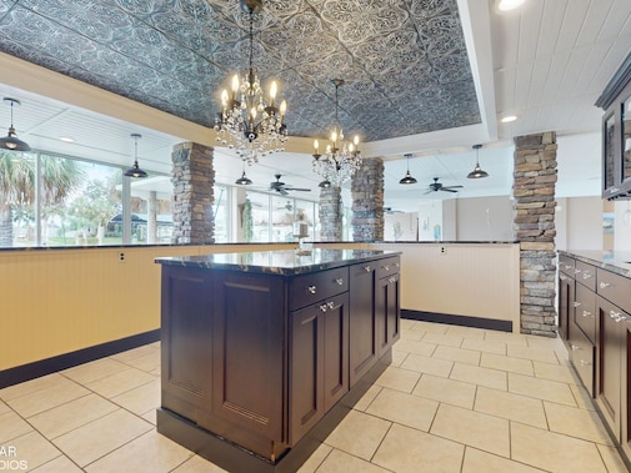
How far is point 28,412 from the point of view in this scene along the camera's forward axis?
2.03 m

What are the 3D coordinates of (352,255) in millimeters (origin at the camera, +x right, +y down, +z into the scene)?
(263, 128, 2167)

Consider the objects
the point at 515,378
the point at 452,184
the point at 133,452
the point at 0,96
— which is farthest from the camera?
the point at 452,184

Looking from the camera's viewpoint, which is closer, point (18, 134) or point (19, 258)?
point (19, 258)

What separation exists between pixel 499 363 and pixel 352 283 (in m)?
1.73

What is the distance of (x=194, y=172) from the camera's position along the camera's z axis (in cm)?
408

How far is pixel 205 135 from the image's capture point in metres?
4.14

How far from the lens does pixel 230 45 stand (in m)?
2.35

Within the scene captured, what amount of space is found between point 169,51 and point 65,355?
8.44ft

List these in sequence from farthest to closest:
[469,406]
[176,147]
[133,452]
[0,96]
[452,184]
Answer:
[452,184], [176,147], [0,96], [469,406], [133,452]

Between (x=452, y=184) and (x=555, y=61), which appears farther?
(x=452, y=184)

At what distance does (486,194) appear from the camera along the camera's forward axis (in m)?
9.58

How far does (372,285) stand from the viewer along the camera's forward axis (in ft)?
7.35

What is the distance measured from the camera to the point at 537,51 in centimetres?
210

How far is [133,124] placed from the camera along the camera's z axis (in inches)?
134

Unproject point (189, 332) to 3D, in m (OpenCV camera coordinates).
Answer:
(-0.68, 0.52, 1.74)

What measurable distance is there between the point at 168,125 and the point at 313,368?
333 centimetres

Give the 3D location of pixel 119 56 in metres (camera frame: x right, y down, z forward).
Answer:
(-1.52, -1.40, 2.52)

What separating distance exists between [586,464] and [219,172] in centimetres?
645

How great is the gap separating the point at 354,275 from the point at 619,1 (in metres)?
2.06

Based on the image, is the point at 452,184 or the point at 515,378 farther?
the point at 452,184

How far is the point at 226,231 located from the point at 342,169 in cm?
550

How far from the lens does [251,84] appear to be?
6.98 feet
